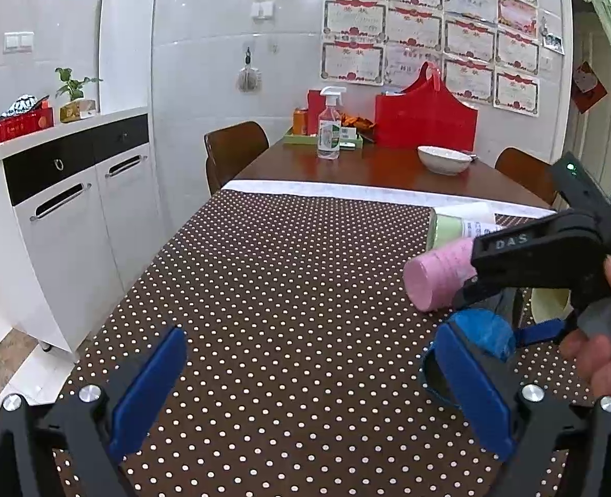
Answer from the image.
**Question:** Depth check: which is nearer the camera, point (210,282) or point (159,202)?
1) point (159,202)
2) point (210,282)
**Answer:** 2)

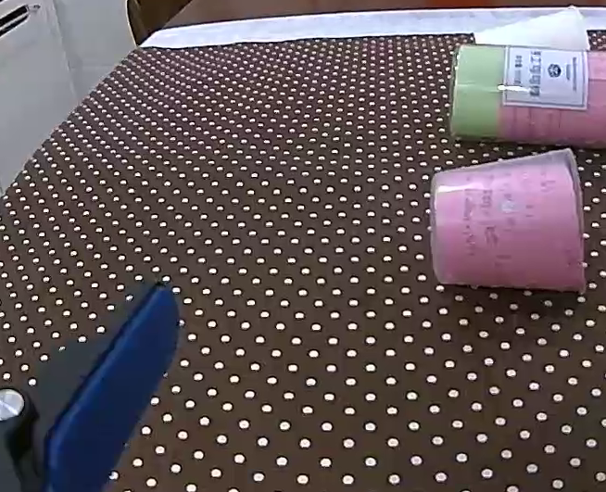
**Question:** Depth check: which is nearer the camera, point (599,334) or point (74,432)?
1) point (74,432)
2) point (599,334)
**Answer:** 1)

